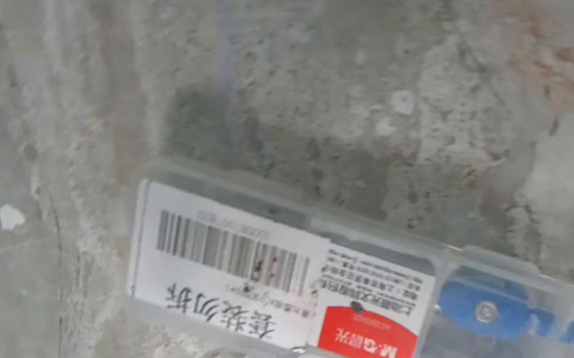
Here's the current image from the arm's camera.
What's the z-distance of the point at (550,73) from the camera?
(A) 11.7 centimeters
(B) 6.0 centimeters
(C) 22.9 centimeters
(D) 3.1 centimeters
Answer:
(A) 11.7 centimeters
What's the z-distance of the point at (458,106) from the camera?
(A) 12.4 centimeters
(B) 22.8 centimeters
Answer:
(A) 12.4 centimeters
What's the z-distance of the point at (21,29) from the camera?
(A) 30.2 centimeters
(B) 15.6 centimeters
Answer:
(B) 15.6 centimeters
